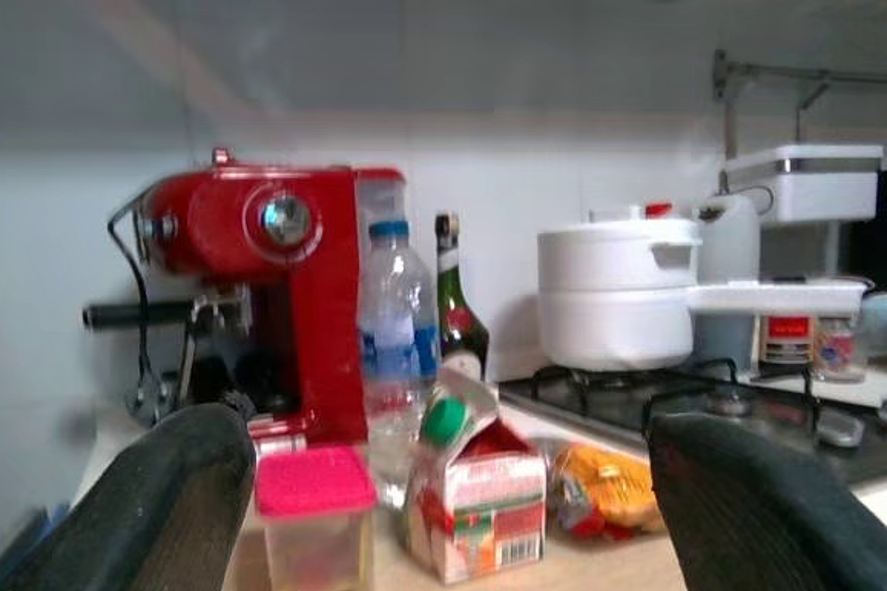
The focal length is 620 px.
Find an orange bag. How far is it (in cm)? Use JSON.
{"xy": [603, 488], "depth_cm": 39.1}
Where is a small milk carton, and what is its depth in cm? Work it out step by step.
Position in the image: (476, 495)
Endpoints: (470, 577), (482, 384)
Size in pixels = sqrt((482 - 470)**2 + (577 - 384)**2) = 193 px
Actual size ~ 11.3 cm
Distance = focal length * actual size / size in pixels = 620 * 11.3 / 193 = 36.3 cm
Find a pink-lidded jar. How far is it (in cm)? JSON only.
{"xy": [312, 525], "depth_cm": 32.7}
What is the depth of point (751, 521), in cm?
7.2
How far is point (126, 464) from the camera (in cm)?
7.3
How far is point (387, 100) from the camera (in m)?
0.862
